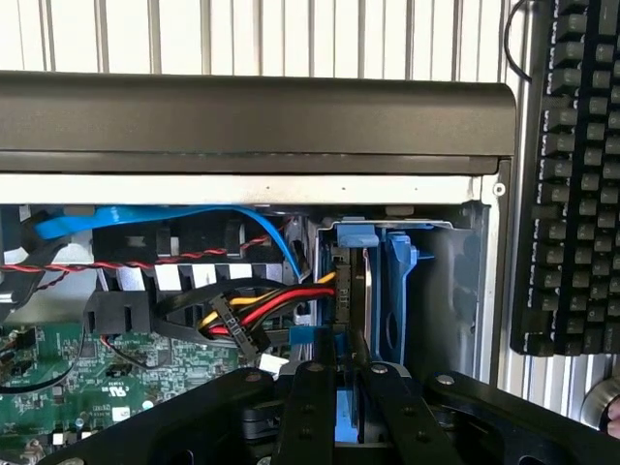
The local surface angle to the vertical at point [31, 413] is 88 deg.
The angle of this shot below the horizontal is 83 deg.
